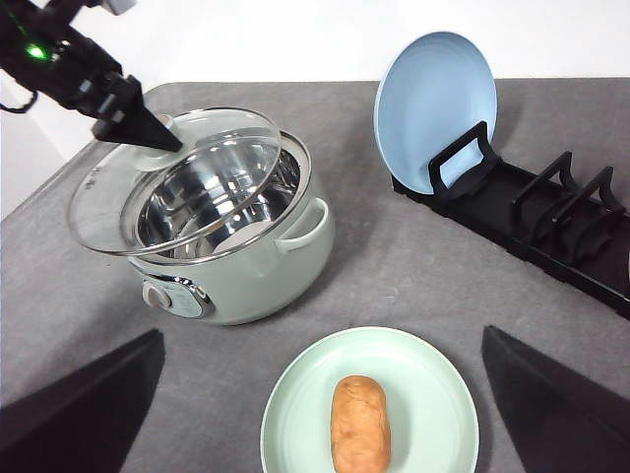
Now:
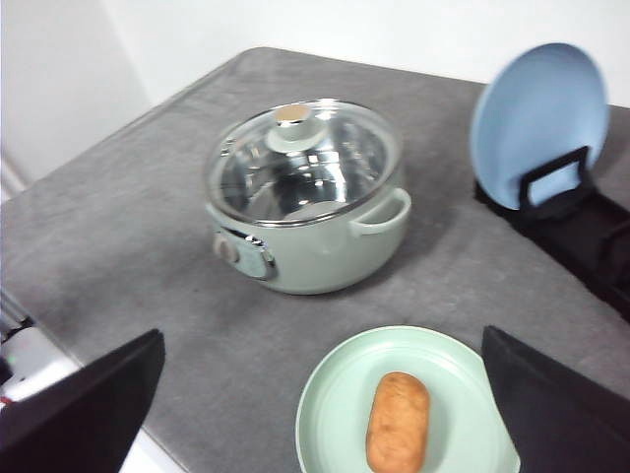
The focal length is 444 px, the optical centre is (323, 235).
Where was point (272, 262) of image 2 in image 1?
[206, 298]
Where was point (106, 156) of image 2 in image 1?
[20, 226]
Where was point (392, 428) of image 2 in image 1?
[353, 433]
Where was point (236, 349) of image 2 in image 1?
[190, 394]
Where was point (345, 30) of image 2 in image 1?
[242, 53]
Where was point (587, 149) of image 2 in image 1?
[484, 124]
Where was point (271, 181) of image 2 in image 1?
[192, 218]
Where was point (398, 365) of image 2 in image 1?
[350, 368]
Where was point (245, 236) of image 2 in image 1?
[172, 278]
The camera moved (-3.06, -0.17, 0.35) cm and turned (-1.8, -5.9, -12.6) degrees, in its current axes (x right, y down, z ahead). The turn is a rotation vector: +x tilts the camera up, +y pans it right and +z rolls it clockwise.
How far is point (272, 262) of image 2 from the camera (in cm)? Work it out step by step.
Match in image 1: (206, 298)
Lens distortion: small
Corrected for the turn = (206, 298) rotated by (1.8, 5.9, 12.6) degrees = (245, 261)
Disparity in x = 245 - 272 = -27 px
Pixels from centre = 245 - 323 = -78 px
Depth = (focal length × move right - pixels from centre × move ahead) / disparity = (444 × (-3.06) - (-78) × 0.35) / (-27) = (-1358.64 - (-27.3)) / (-27) = -1331.34 / (-27) = 49.3 cm
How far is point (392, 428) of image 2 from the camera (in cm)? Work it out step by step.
Match in image 1: (353, 433)
Lens distortion: small
Corrected for the turn = (353, 433) rotated by (1.8, 5.9, 12.6) degrees = (356, 425)
Disparity in x = 356 - 392 = -36 px
Pixels from centre = 356 - 323 = 33 px
Depth = (focal length × move right - pixels from centre × move ahead) / disparity = (444 × (-3.06) - 33 × 0.35) / (-36) = (-1358.64 - 11.55) / (-36) = -1370.19 / (-36) = 38.1 cm
